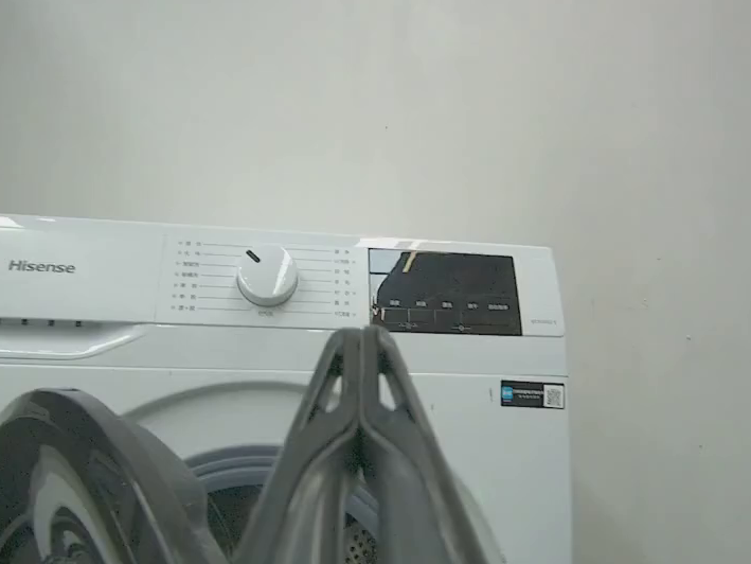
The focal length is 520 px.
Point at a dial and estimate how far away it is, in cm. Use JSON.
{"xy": [267, 275], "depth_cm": 48.7}
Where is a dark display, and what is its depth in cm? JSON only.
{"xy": [446, 293], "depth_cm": 51.4}
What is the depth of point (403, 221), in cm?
106.0
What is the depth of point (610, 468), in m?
1.07
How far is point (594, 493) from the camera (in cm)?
106.2
